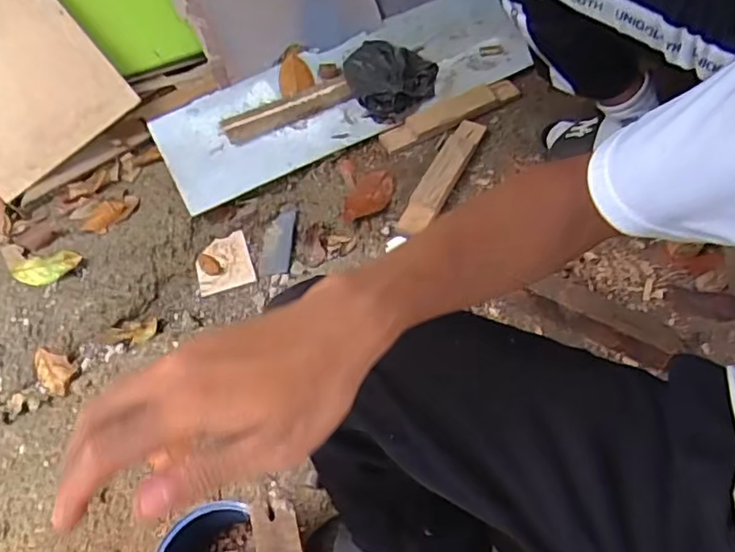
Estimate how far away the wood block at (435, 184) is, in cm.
111.9
